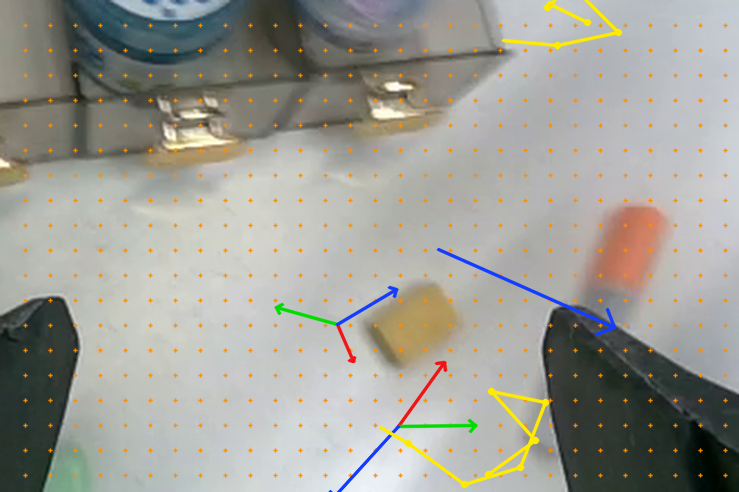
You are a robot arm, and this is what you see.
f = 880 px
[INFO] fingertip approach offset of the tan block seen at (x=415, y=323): 11.9 cm
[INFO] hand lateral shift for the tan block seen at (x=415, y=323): 3.7 cm right
